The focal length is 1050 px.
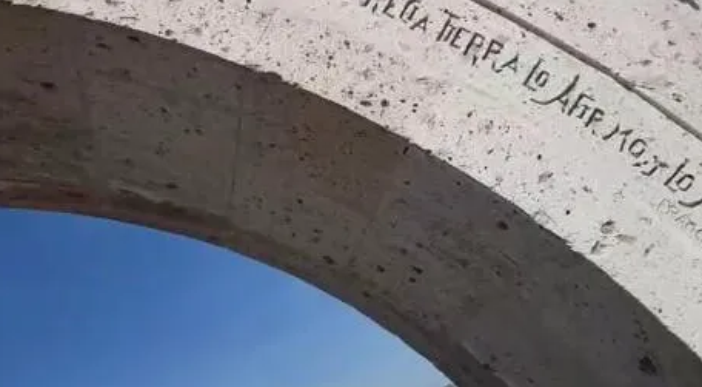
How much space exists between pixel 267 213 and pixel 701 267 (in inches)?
54.7

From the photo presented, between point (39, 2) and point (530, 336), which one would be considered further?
point (530, 336)

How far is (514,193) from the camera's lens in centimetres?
281

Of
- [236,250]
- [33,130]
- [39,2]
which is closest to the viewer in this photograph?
[39,2]

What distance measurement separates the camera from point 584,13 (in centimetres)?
307

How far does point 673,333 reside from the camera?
276 cm

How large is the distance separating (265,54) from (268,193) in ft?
2.06

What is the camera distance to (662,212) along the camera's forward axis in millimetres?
2865

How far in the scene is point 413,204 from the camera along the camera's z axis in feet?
10.1

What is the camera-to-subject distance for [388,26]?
2923 millimetres

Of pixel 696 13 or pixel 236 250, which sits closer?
pixel 696 13

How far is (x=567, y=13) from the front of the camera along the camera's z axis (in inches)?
120

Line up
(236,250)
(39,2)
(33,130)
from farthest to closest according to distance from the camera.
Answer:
(236,250) → (33,130) → (39,2)

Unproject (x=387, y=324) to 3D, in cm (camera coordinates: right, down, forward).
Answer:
(14, 49, 391)

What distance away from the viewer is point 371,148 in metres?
2.93

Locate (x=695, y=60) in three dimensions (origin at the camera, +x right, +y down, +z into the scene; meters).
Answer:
(1.02, -0.39, 3.08)

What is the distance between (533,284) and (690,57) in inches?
32.2

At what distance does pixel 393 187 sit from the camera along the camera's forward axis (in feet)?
9.95

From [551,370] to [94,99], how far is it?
1.65m

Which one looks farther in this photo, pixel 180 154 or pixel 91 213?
pixel 91 213

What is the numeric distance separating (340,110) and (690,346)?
1.11 metres

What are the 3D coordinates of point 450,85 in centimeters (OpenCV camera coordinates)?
(28, -30, 289)

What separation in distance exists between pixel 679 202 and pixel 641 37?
0.53 meters
